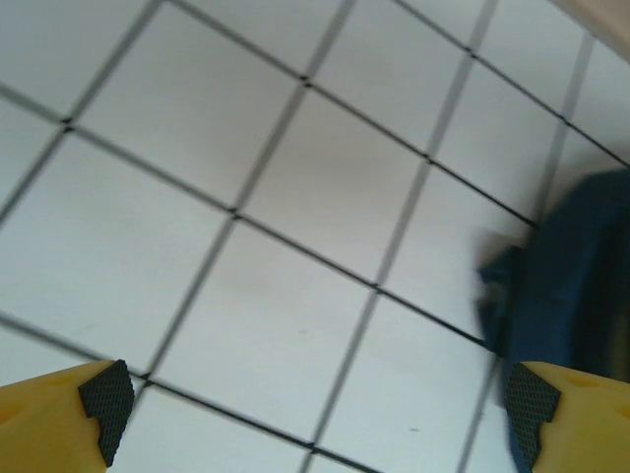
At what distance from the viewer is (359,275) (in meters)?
0.24

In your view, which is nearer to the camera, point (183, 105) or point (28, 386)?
point (28, 386)

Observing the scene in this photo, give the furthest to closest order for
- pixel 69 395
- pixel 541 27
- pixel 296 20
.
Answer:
pixel 541 27
pixel 296 20
pixel 69 395

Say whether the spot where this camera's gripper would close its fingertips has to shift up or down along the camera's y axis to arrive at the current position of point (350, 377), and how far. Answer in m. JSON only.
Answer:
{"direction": "down", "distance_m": 0.049}

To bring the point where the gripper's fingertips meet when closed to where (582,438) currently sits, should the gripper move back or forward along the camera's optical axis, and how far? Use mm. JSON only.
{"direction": "back", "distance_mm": 24}

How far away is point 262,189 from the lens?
9.19 inches

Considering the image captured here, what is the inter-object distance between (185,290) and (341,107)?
151mm

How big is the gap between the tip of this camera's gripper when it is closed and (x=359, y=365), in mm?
150

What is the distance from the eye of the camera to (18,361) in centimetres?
18.5

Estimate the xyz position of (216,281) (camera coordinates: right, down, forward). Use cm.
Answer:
(-5.4, 2.4, 21.8)

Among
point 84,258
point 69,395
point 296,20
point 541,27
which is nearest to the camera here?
point 69,395

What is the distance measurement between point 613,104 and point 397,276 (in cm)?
26.7

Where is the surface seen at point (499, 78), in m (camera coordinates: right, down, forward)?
(0.146, -0.126, 0.303)

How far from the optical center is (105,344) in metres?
0.20

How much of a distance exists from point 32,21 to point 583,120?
0.40 meters

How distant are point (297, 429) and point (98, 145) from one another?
191 mm

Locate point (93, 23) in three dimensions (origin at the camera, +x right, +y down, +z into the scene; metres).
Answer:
(-0.125, -0.122, 0.218)

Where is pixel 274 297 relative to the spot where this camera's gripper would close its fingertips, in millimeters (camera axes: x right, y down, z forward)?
(-24, 0, 132)

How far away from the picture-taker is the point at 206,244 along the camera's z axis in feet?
0.72

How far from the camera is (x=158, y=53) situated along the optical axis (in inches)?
8.92

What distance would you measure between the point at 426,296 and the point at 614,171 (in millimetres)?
167

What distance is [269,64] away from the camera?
0.25 m

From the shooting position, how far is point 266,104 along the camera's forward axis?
0.24 meters

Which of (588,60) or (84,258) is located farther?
(588,60)

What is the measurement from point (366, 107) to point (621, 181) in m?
0.18

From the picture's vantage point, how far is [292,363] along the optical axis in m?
0.22

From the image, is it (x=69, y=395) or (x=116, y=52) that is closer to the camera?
(x=69, y=395)
